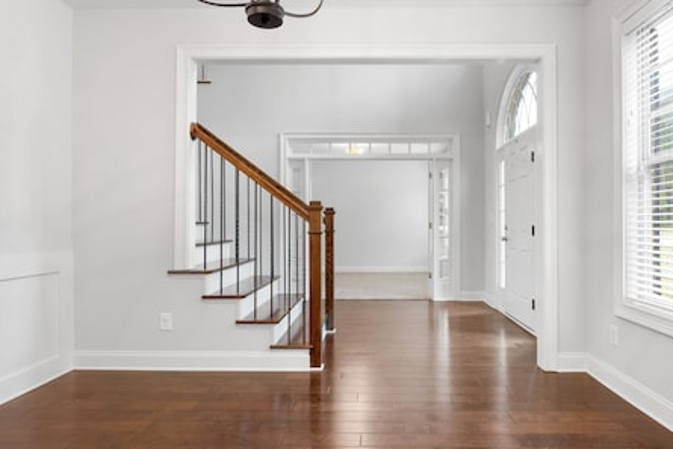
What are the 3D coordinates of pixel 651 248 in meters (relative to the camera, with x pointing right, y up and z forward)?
(1.75, -0.13, 2.55)

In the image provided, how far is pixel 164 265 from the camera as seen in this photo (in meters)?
3.50

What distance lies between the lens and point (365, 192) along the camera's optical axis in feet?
33.0

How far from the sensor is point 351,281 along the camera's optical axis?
853cm

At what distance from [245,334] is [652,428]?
2.51m

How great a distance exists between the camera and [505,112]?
17.8 ft

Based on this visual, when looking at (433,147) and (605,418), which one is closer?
(605,418)

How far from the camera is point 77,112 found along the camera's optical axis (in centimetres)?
356

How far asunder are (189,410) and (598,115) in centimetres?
309

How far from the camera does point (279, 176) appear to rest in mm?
6315

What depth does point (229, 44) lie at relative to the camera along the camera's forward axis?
3484 mm

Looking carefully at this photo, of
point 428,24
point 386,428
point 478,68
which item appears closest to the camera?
point 386,428

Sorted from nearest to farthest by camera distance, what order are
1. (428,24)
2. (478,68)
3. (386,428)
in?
(386,428) → (428,24) → (478,68)

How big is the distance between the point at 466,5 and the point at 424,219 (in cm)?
698

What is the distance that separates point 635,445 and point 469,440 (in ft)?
2.50

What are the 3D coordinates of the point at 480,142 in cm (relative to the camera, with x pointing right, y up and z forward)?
(194, 110, 631)

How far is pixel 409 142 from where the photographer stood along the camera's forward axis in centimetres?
649

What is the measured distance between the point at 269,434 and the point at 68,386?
1620 mm

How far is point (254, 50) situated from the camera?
3457 mm

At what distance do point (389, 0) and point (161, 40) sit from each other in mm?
1648

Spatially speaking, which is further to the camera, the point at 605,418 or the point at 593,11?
the point at 593,11

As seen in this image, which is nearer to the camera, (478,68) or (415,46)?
(415,46)

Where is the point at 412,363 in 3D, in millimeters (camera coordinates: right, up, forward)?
(562, -1018, 3476)
